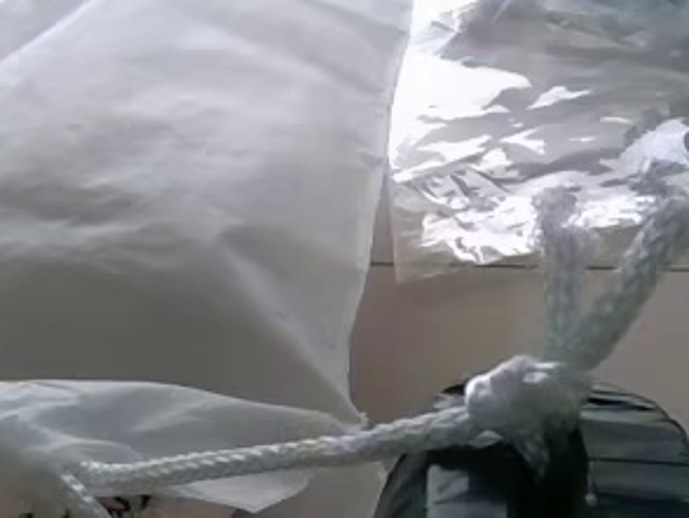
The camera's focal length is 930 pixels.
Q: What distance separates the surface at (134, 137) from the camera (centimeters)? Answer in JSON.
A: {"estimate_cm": 18.0}
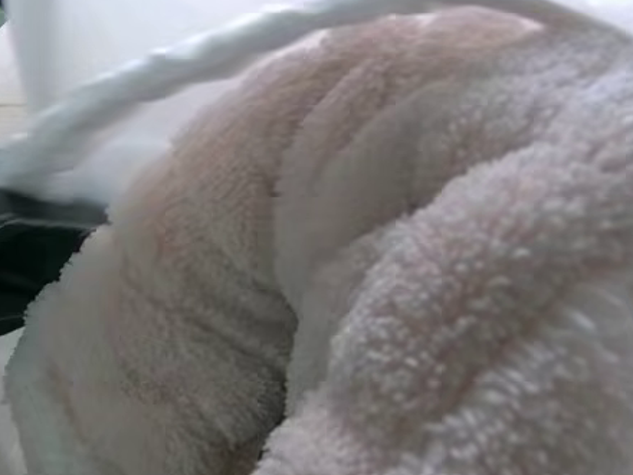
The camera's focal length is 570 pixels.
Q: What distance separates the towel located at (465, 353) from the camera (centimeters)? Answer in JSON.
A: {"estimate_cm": 5.0}
